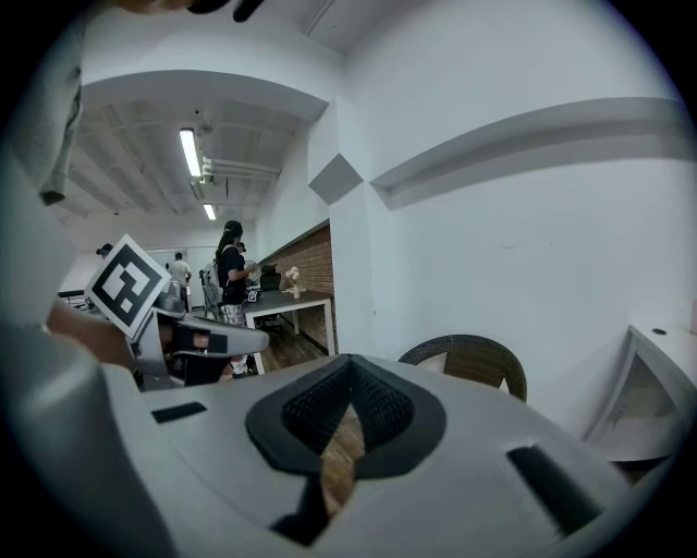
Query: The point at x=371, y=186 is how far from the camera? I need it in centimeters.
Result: 86.8 cm.
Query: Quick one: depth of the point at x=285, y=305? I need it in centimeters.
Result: 131.6 cm.
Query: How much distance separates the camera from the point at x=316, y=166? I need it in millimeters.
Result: 954 mm.
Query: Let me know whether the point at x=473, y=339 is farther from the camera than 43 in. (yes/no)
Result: No.
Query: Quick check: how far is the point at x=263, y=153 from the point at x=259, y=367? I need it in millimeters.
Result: 3151 mm.
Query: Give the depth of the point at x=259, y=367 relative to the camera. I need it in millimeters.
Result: 1146 mm.
